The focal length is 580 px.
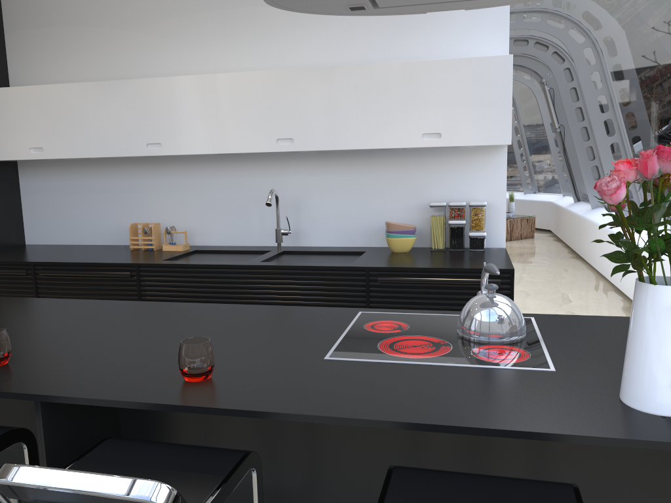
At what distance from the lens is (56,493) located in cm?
114

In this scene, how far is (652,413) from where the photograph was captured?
50.1 inches

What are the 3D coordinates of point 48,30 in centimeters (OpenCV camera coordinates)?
(-216, -167, 439)

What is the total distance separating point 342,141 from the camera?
3661 millimetres

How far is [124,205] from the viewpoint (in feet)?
14.6

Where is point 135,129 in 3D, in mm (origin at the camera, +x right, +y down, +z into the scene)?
(-1362, -834, 3967)

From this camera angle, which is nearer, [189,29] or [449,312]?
[449,312]

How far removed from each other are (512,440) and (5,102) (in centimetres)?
417

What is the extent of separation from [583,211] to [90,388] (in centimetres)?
854

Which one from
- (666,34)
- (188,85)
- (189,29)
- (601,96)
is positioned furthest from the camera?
(601,96)

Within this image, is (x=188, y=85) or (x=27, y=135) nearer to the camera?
(x=188, y=85)

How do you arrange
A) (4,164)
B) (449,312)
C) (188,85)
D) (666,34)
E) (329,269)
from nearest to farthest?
(449,312) < (329,269) < (188,85) < (4,164) < (666,34)

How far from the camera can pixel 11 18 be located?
175 inches

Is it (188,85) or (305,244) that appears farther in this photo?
(305,244)

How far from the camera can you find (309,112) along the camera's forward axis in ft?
12.1

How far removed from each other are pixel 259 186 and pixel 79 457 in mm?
2964

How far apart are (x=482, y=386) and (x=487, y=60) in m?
2.48

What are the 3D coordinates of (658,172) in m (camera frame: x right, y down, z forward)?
(0.67, -0.16, 1.20)

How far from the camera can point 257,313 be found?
2.26 metres

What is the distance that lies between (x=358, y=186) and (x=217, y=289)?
122cm

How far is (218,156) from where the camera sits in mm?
4227

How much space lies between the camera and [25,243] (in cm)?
471

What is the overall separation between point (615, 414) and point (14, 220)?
15.1 feet
